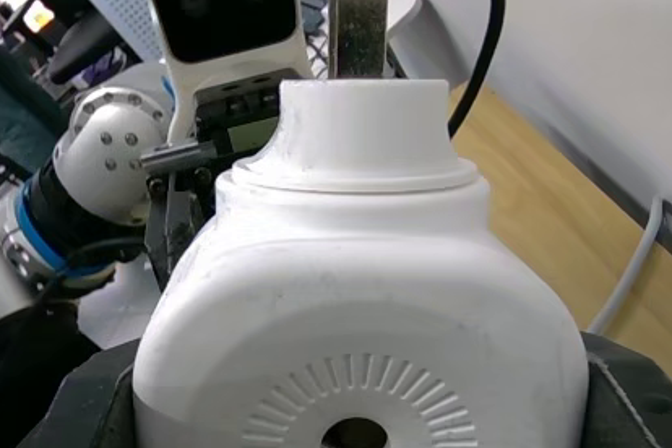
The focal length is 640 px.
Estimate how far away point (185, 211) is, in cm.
20.1
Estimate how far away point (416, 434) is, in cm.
7.8
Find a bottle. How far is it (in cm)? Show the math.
Pixel: (362, 379)
Edges: (138, 356), (585, 356)
Size in the image = 585 - 138 = 447 px
Real size ≈ 5.4 cm
Distance from the camera = focal length × real size / size in the image = 640 × 5.4 / 447 = 7.7 cm
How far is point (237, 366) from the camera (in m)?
0.072
